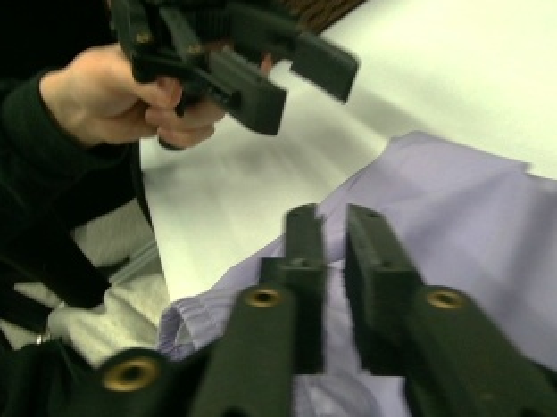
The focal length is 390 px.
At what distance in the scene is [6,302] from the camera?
1.287 m

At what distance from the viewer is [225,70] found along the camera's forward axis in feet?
0.568

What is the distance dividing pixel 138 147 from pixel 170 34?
277 millimetres

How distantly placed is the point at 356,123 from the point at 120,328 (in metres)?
0.284

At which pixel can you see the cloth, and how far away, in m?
(540,252), 0.169 m

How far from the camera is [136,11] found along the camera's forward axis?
0.195 metres

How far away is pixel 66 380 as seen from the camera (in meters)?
0.331

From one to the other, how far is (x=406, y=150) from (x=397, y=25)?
176 millimetres

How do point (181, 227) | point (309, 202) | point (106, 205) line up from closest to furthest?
point (309, 202) < point (181, 227) < point (106, 205)

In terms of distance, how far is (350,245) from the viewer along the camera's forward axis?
0.095 m

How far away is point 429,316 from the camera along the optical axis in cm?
6.1

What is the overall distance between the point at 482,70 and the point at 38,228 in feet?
1.645

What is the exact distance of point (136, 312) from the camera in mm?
390

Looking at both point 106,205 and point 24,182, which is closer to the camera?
point 24,182

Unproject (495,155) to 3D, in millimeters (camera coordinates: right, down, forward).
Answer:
(120, -29, 209)

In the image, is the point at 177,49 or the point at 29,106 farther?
the point at 29,106

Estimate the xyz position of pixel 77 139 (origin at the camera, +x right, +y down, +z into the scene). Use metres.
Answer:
(-0.151, -0.052, 0.296)

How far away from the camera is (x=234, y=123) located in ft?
1.244
